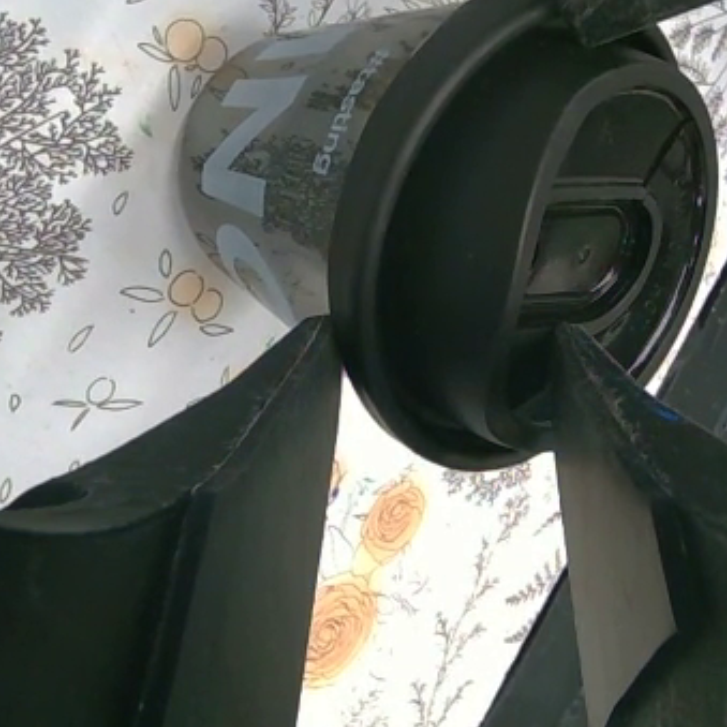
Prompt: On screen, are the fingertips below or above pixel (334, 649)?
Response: In the image, the fingertips are above pixel (334, 649).

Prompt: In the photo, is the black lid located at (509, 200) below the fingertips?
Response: No.

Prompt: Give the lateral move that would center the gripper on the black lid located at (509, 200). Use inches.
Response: Best guess: 0.4in right.

